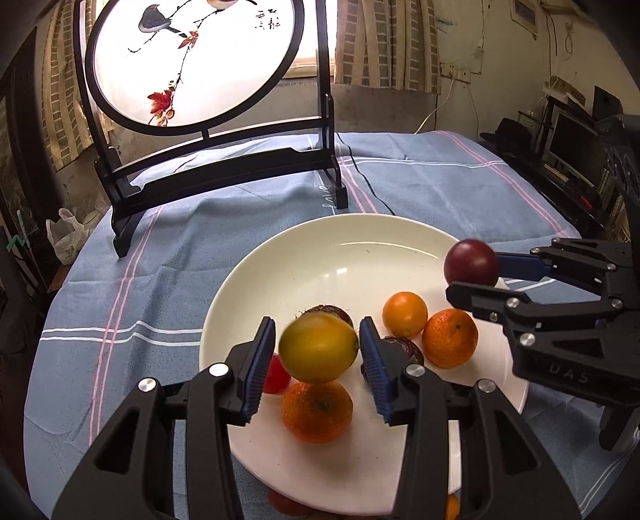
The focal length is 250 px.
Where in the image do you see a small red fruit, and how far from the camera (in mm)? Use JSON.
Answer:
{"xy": [276, 374], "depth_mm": 148}

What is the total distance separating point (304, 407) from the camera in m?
0.121

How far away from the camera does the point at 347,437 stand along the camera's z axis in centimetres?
13.1

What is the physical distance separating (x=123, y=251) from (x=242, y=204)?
0.201m

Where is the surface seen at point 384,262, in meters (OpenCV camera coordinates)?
(0.067, -0.001, 0.236)

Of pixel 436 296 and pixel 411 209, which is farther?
pixel 411 209

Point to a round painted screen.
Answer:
(192,60)

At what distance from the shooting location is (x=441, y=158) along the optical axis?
1.457 feet

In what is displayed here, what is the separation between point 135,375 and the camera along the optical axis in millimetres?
154

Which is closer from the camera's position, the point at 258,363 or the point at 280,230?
the point at 258,363

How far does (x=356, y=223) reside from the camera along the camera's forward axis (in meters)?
0.247

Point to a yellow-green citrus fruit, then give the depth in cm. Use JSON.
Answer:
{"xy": [318, 348], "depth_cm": 10.2}

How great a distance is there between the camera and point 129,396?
5.4 cm

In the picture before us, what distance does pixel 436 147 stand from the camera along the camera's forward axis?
48.8 cm

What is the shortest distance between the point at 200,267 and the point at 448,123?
3.978 ft

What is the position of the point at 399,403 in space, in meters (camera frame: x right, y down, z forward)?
(0.026, 0.044, 0.065)

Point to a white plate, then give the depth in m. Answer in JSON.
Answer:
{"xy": [320, 248], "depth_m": 0.241}

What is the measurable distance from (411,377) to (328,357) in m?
0.040

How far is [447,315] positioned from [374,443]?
0.103m

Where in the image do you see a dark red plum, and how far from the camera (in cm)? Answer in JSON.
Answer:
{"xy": [472, 262], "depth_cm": 12.7}

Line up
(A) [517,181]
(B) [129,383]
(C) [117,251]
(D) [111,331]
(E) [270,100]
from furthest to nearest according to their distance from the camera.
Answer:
(E) [270,100] → (A) [517,181] → (C) [117,251] → (D) [111,331] → (B) [129,383]

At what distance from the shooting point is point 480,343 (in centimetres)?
16.5
